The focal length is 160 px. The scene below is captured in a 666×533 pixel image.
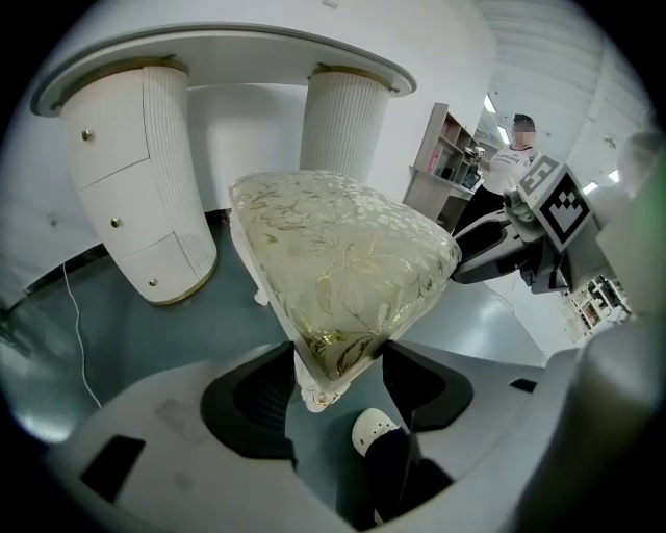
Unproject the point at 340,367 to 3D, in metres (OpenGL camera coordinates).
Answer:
(0.003, -0.053, -0.073)

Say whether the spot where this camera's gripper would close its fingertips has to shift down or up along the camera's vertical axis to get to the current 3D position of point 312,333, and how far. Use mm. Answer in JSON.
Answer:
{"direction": "up", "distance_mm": 20}

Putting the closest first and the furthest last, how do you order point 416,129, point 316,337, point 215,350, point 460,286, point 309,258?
point 316,337, point 309,258, point 215,350, point 460,286, point 416,129

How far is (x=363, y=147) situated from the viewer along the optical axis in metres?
0.439

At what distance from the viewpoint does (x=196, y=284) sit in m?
0.474

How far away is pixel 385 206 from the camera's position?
0.165 meters

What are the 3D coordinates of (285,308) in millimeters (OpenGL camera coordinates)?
(-27, -23, -82)

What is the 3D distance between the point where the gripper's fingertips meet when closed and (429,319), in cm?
62.0

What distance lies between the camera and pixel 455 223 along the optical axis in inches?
56.66

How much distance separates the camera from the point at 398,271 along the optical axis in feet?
0.345

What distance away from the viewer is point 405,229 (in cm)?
14.0

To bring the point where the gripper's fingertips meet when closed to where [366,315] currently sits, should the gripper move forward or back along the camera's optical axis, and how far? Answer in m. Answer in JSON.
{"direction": "back", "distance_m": 0.028}

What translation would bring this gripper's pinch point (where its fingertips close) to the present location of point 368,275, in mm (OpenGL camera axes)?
(13, 47, 12)

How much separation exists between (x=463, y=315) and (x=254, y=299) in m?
0.907

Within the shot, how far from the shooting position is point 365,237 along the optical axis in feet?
0.392

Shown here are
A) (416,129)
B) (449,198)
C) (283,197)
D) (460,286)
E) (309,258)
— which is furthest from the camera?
(449,198)

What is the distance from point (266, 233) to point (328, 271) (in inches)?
2.19

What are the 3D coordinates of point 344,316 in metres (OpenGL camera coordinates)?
(0.005, -0.027, -0.080)

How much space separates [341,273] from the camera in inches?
3.79

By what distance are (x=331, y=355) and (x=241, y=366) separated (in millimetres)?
41

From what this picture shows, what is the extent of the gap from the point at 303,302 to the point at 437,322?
0.688 m

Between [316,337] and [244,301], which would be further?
[244,301]

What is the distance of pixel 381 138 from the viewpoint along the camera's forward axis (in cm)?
86.8

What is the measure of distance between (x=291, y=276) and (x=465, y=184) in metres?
3.437

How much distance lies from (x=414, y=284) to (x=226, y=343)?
52.3 centimetres

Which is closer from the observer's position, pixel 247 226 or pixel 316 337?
pixel 316 337

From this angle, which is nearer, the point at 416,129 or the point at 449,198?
the point at 416,129
